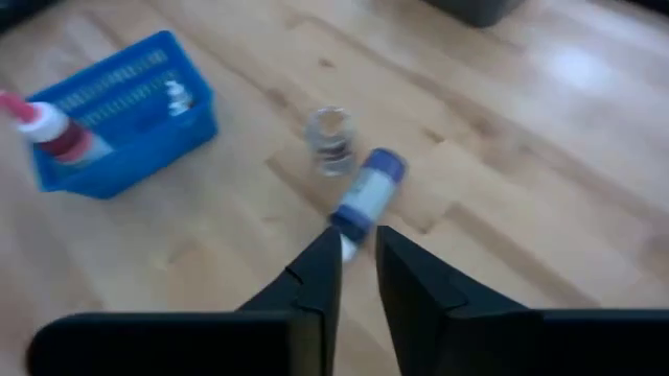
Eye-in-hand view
If I'm looking through this camera, how far away is the smaller bottle near x=177, y=99?
313 millimeters.
For this image, determine the depth of the small upright jar near x=333, y=141.
266 millimeters.
please estimate depth for the red-capped bottle near x=48, y=132
246 millimeters.
Estimate the real-world distance between the smaller bottle near x=177, y=99 and pixel x=587, y=200.
372 millimeters.
How much is the distance from the small upright jar near x=333, y=141 to the blue-capped bottle near x=360, y=204?
53 millimeters.
The blue-capped bottle near x=360, y=204 is it farther from camera than pixel x=627, y=116? (yes/no)
No.
